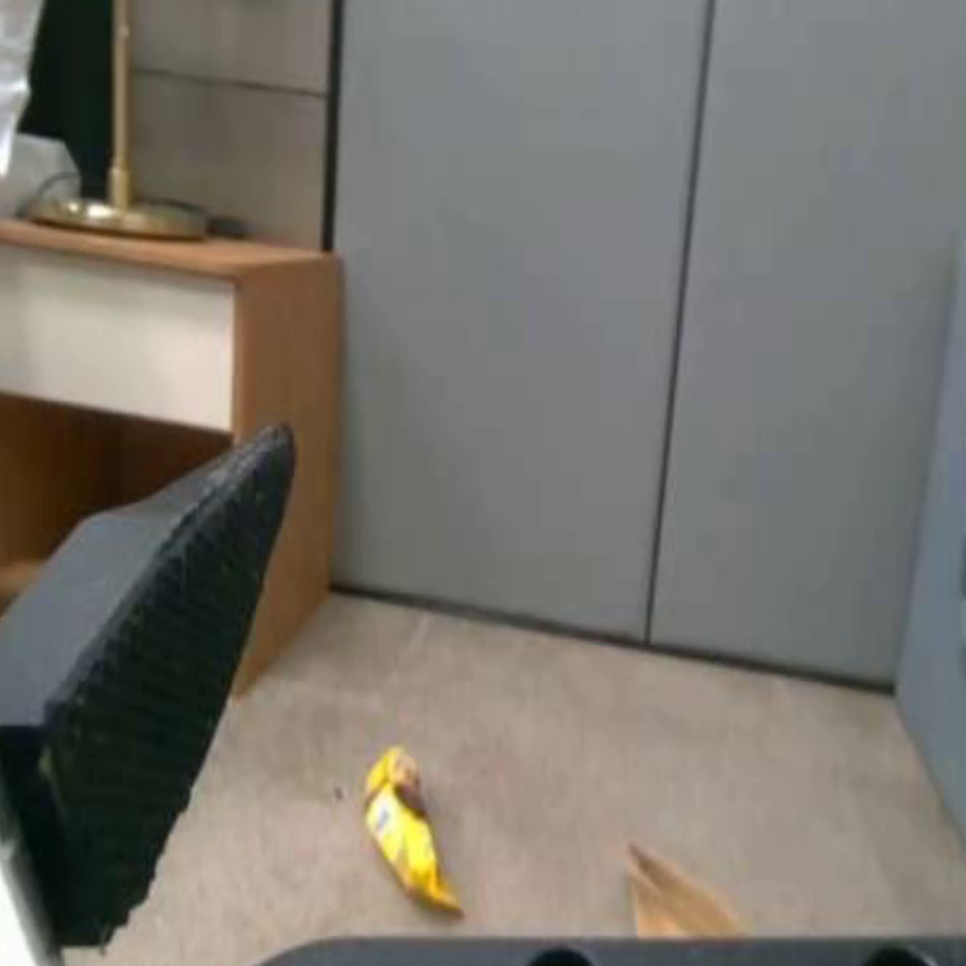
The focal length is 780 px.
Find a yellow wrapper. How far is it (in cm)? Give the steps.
Pixel: (395, 806)
Opposite edges: (380, 760), (424, 901)
Apparent size = √((424 − 380)² + (901 − 760)²) = 148 px
Physical size ≈ 15.8 cm
Distance from the camera = focal length × physical size ÷ apparent size = 780 × 15.8 ÷ 148 = 83.3 cm
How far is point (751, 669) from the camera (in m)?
1.375
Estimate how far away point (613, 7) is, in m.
1.195
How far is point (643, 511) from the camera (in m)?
1.346
